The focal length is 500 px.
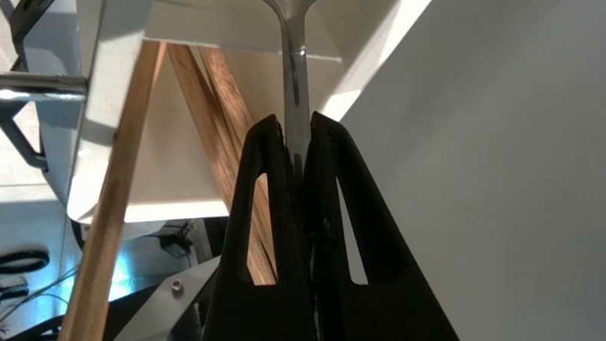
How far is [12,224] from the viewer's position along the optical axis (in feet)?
3.889

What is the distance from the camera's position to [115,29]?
0.106 meters

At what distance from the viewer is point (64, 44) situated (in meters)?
0.520

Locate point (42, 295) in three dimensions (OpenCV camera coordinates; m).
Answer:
(-0.823, 0.393, 1.481)

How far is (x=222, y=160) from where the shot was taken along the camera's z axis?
18.4 centimetres

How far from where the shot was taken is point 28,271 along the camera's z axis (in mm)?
1370

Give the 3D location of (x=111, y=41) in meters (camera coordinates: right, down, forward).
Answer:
(-0.044, -0.030, 0.108)

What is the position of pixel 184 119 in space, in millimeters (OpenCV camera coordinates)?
(-47, -20, 191)

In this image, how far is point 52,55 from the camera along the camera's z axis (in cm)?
53.0

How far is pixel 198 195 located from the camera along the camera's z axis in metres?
0.185

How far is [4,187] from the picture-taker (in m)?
1.054

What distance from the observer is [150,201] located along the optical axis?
178 millimetres
